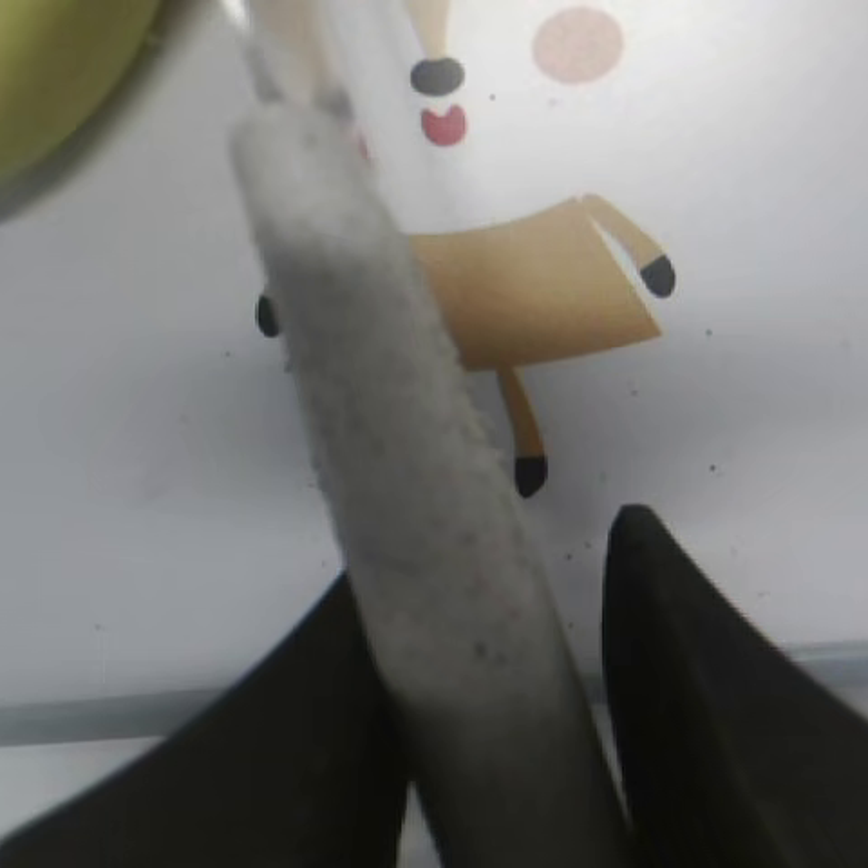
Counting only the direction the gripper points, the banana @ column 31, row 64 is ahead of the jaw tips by 2.7 cm.
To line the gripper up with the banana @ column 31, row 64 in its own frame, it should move 6.3 cm left and 6.5 cm up.
